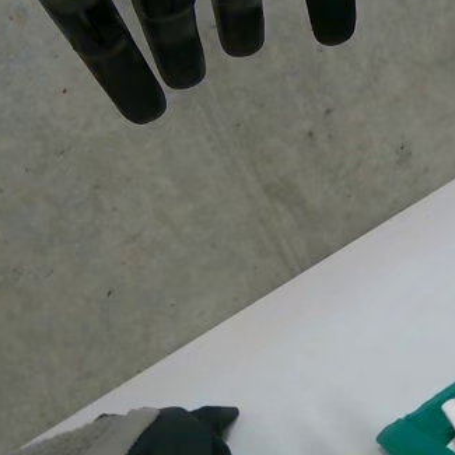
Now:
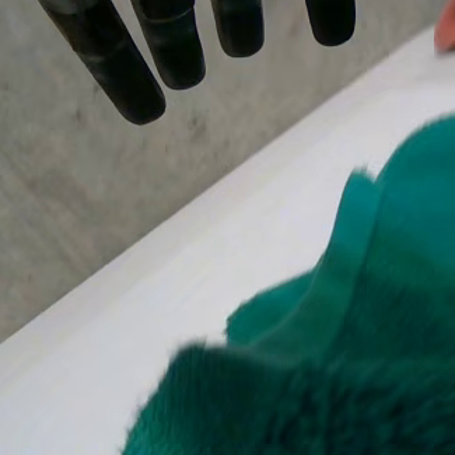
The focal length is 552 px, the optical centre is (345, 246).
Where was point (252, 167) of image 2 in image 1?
[451, 193]
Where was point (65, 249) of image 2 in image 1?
[283, 247]
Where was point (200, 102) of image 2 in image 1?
[409, 130]
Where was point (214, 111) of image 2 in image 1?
[419, 139]
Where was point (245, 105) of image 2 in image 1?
[446, 136]
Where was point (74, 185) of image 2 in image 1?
[299, 193]
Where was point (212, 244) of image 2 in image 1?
[435, 255]
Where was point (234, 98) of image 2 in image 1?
[437, 129]
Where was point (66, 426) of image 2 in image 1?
[335, 386]
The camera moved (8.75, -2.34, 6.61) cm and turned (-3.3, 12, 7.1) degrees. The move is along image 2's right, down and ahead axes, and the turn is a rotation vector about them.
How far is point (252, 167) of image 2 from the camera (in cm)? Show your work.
Match in image 1: (451, 193)
Lens distortion: small
With the camera's turn undone = (451, 193) rotated by (3.3, -12, -7.1) degrees = (326, 156)
Disparity in x = 326 - 252 = 74 px
Pixels from centre = 326 - 345 = -19 px
Depth = (focal length × move right - pixels from centre × move ahead) / disparity = (552 × 8.75 - (-19) × 6.61) / 74 = (4830 - (-125.59)) / 74 = 4955.59 / 74 = 67.0 cm
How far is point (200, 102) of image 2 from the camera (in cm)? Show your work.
Match in image 1: (409, 130)
Lens distortion: small
With the camera's turn undone = (409, 130) rotated by (3.3, -12, -7.1) degrees = (276, 96)
Disparity in x = 276 - 200 = 76 px
Pixels from centre = 276 - 345 = -69 px
Depth = (focal length × move right - pixels from centre × move ahead) / disparity = (552 × 8.75 - (-69) × 6.61) / 76 = (4830 - (-456.09)) / 76 = 5286.09 / 76 = 69.6 cm
